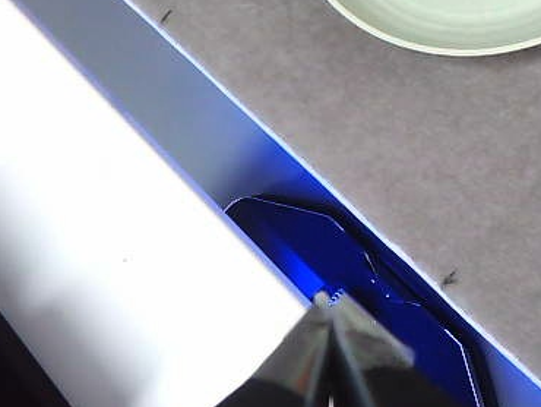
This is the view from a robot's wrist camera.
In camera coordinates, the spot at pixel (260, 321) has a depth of 0.35 m.
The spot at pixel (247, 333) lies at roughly 0.35 m from the camera.
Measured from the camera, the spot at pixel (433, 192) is 0.33 m away.
